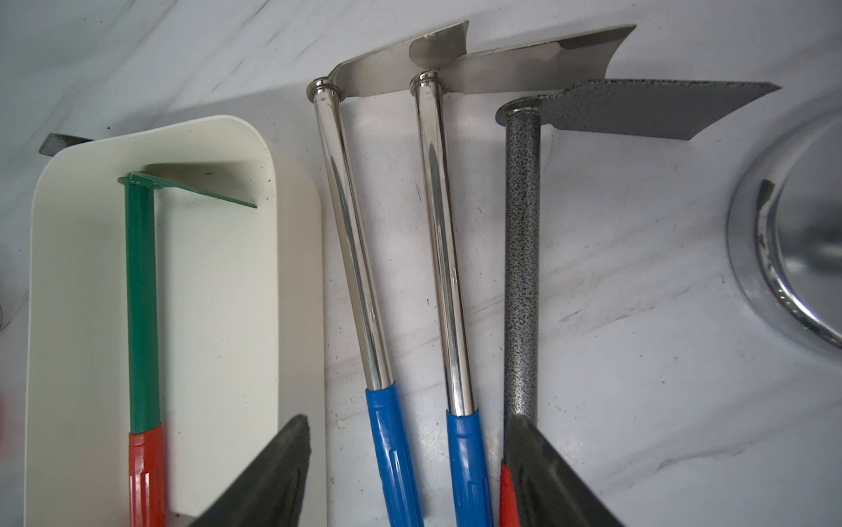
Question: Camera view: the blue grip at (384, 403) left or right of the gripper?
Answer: left

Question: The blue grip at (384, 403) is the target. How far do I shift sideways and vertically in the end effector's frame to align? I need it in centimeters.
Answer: left 2.1 centimetres / down 10.6 centimetres

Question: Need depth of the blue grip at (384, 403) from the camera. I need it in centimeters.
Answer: 23.1 centimetres

